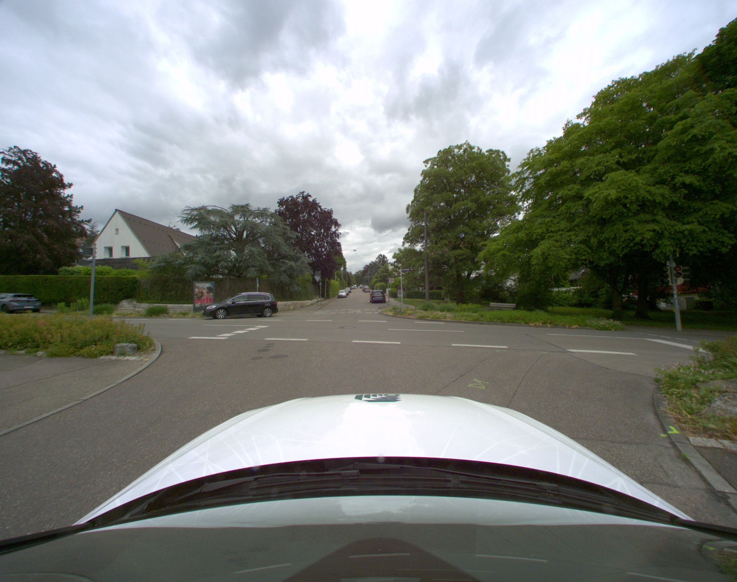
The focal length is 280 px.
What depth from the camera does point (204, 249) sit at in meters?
22.9

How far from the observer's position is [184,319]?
1654 cm

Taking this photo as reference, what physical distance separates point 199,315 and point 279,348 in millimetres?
14850

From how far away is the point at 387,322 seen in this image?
1393 cm

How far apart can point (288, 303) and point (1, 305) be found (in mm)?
19665

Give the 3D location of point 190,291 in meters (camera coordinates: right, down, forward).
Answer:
(-15.59, 0.18, 23.53)

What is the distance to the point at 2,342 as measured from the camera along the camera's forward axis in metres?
7.84

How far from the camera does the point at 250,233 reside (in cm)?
2543

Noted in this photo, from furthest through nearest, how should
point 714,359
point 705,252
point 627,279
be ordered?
point 627,279 → point 705,252 → point 714,359

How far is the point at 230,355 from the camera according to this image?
672 cm

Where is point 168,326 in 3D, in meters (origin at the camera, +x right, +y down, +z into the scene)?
(-9.46, 1.68, 12.72)

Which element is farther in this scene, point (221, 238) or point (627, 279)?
point (221, 238)

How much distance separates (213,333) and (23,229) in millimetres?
46037

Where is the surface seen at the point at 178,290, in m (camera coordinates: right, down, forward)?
(-16.49, 0.10, 23.24)

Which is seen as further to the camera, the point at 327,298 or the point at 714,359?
the point at 327,298

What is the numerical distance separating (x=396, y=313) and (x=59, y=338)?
1442 cm

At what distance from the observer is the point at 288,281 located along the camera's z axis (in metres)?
27.1

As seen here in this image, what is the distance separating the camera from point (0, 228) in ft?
112

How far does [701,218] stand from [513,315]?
9125mm

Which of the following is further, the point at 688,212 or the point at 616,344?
the point at 688,212

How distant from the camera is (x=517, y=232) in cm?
1831

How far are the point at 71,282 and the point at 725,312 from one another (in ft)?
193

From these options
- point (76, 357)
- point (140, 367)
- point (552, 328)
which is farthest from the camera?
point (552, 328)
